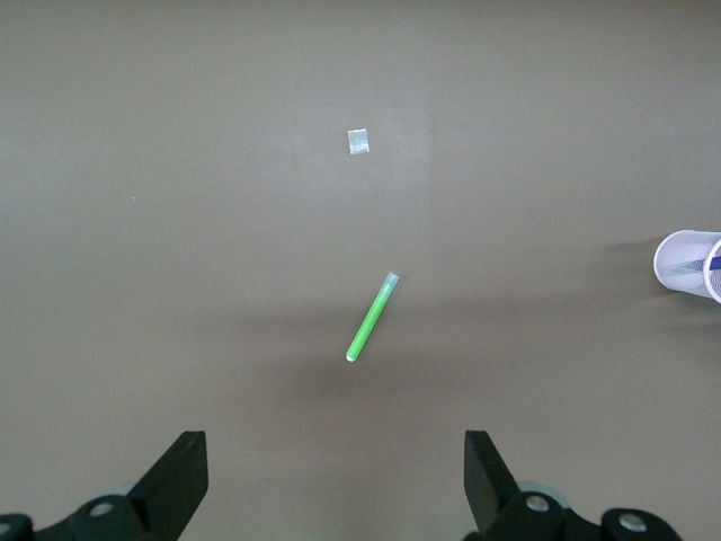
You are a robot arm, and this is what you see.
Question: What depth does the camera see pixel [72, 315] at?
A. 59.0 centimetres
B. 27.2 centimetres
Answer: A

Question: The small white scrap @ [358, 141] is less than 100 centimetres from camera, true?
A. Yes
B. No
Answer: A

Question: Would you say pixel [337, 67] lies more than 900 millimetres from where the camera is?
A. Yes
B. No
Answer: B

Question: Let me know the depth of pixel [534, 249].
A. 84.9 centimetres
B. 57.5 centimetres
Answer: B

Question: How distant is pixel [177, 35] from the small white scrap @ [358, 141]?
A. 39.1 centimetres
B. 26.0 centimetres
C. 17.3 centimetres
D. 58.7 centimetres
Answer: B

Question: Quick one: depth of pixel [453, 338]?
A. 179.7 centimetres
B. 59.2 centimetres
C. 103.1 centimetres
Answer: B

